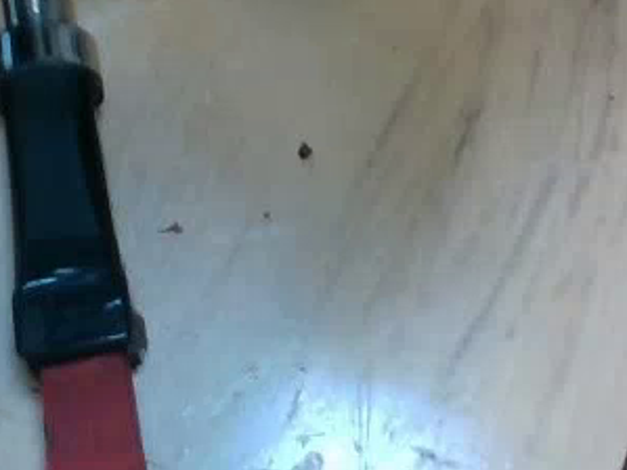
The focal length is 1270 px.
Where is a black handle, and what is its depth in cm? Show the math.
Location: (72, 301)
Edge pixels: (45, 62), (78, 357)
Span in the image = √((78 − 45)² + (357 − 62)²) = 297 px
True span ≈ 7.1 cm
Depth = focal length × true span ÷ span in the image = 1270 × 7.1 ÷ 297 = 30.4 cm
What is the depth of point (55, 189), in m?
0.287
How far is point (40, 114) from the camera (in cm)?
29.3
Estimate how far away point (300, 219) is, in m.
0.317
